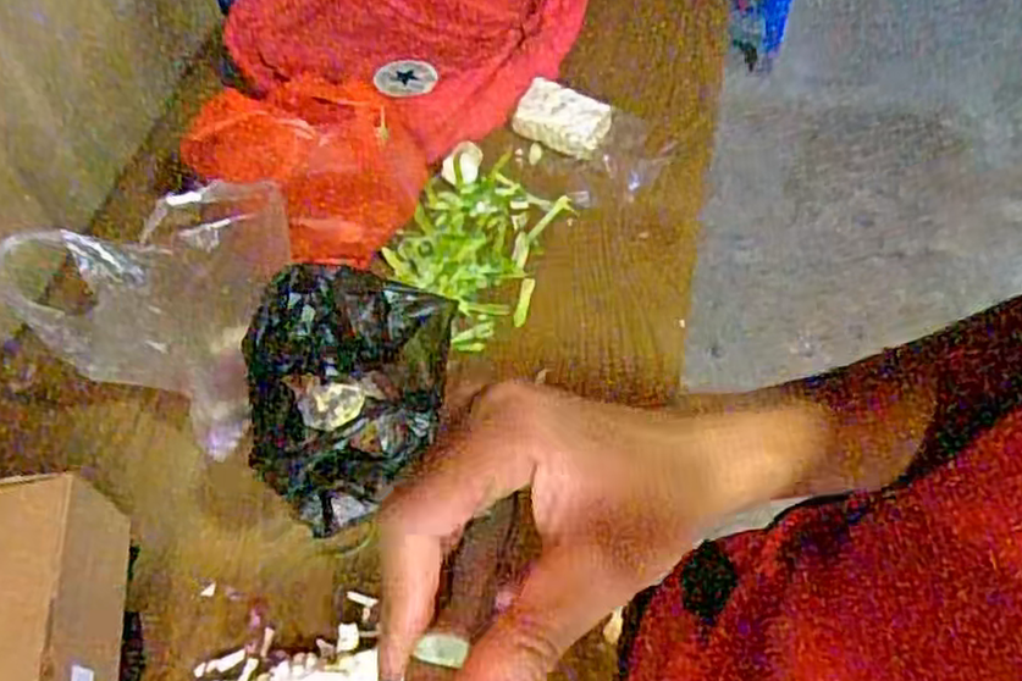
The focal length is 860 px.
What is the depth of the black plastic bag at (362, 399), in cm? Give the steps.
Edge pixels: (328, 264), (328, 537)
Actual span ≈ 21.7 cm
Span in the image = 537 - 264 = 273 px
Distance from the camera = focal length · actual span / span in the image = 860 · 21.7 / 273 = 68.4 cm
